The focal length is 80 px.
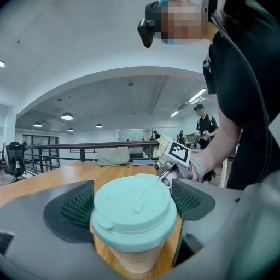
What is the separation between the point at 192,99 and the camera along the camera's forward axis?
325.9 centimetres

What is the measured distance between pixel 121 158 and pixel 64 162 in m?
7.742

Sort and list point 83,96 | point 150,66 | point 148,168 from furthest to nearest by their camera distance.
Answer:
point 83,96
point 150,66
point 148,168

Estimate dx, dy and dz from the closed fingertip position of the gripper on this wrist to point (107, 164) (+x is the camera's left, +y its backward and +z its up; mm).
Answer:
(327, -645, -192)

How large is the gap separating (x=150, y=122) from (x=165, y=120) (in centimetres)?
122.1

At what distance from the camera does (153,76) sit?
106.38 inches

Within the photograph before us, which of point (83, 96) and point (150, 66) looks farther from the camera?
point (83, 96)

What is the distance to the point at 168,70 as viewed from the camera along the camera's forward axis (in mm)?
1101

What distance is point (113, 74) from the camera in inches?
44.61

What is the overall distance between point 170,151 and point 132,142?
32.23 inches

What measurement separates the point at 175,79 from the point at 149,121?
3.456 meters

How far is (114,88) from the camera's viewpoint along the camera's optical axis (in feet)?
10.403

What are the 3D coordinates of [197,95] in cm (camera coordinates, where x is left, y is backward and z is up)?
(-252.4, -294.6, 191.0)

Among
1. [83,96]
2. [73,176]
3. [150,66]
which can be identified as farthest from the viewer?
[83,96]

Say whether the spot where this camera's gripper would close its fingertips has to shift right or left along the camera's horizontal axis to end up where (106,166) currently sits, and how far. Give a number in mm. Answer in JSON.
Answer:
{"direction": "left", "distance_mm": 332}

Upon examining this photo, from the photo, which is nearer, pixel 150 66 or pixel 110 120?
pixel 150 66

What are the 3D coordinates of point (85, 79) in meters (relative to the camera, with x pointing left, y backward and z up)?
(0.958, -1.083, 1.083)

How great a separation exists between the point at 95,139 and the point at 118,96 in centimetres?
347.0

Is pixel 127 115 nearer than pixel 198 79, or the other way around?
pixel 198 79

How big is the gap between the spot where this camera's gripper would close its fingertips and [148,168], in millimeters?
624

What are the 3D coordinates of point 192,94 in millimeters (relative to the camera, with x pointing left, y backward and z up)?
(-2835, -3677, 2432)

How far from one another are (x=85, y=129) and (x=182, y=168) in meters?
6.809

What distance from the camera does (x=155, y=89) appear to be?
350.6cm

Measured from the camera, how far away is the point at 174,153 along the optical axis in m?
0.198

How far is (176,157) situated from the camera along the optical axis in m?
0.192

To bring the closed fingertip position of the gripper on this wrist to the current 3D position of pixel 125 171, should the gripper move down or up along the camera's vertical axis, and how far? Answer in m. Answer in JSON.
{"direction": "down", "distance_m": 0.207}

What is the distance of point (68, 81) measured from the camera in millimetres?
1009
